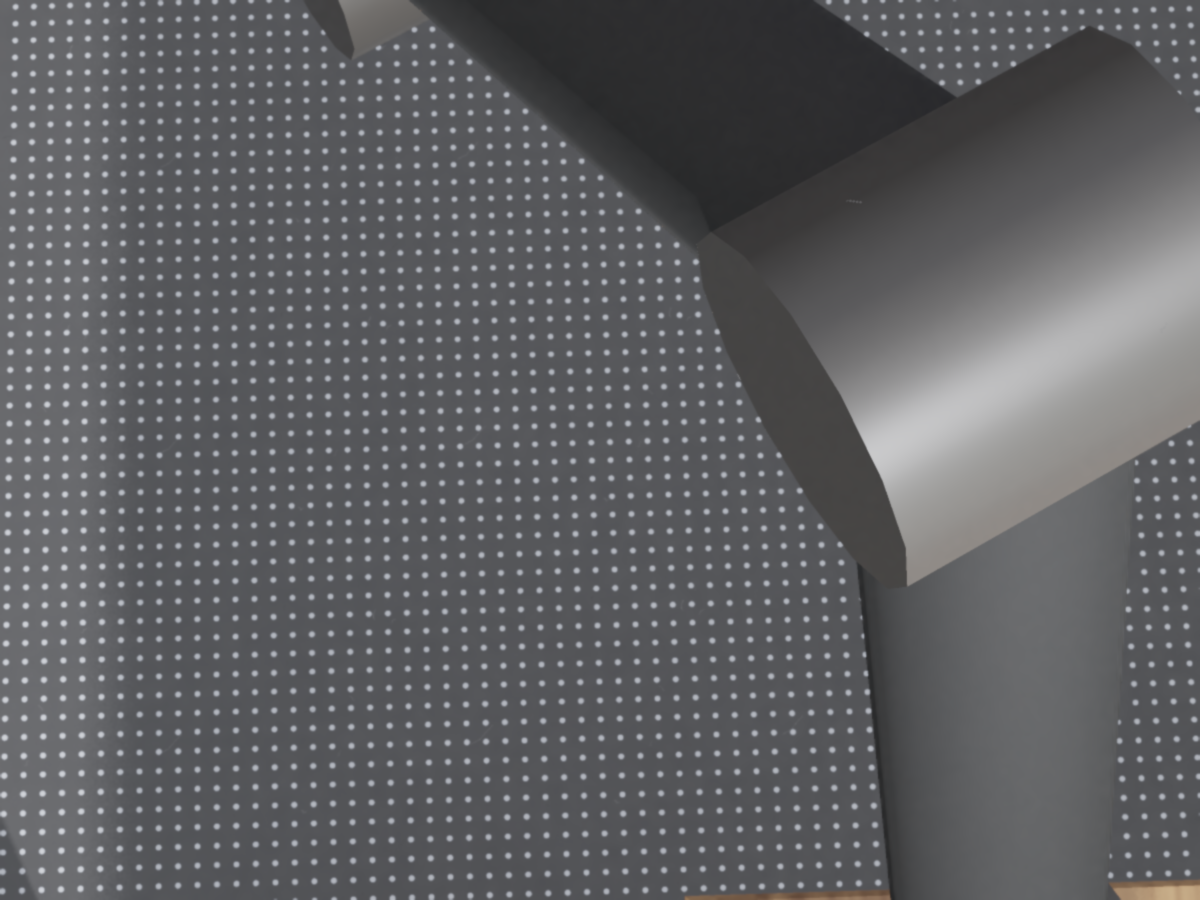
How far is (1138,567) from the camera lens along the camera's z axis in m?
1.88

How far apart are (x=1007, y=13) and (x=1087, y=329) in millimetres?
1528

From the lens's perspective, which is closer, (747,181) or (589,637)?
(747,181)

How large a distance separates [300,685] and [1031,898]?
1.22m

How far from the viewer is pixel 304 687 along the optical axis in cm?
185.7

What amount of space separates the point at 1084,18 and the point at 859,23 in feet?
0.44

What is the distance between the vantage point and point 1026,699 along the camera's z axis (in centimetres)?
57.2

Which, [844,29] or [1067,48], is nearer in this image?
[1067,48]

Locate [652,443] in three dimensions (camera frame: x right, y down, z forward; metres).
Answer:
(0.030, -0.004, 1.897)

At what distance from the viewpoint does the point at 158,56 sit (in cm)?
195.8

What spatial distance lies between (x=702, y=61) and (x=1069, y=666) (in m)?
0.12

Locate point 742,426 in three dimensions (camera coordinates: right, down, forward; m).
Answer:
(0.081, -0.013, 1.901)

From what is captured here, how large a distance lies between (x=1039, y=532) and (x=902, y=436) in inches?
2.25

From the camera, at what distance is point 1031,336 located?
470mm

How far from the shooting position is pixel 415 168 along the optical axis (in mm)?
1941

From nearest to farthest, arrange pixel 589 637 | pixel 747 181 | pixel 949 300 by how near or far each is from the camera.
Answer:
pixel 949 300
pixel 747 181
pixel 589 637

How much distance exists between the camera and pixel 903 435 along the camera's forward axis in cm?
46.8

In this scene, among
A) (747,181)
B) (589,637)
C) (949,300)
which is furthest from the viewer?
(589,637)

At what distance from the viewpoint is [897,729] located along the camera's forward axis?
1.993 ft

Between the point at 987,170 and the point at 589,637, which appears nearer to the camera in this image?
the point at 987,170

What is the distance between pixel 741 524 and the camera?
1.89 m

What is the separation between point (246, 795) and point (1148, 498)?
0.54 m

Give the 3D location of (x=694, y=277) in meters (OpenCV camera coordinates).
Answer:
(0.055, -0.100, 1.924)
